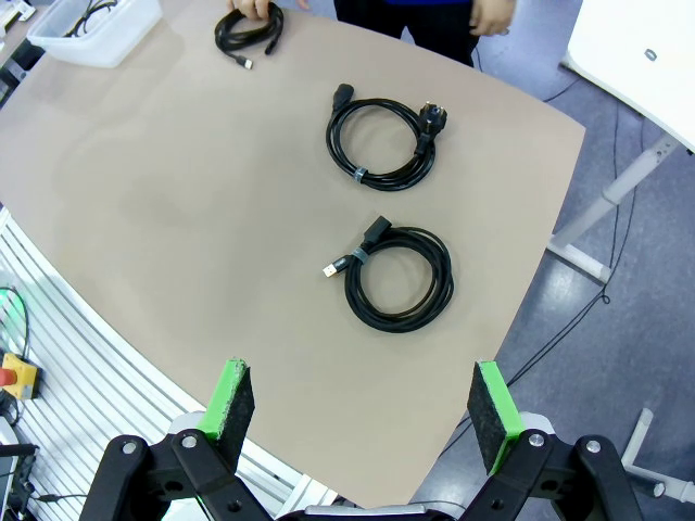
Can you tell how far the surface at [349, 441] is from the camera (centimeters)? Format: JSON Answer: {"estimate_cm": 41.2}
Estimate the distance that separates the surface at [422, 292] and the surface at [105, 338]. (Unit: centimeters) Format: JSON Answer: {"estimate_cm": 56.7}
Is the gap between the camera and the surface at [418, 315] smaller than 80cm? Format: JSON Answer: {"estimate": true}
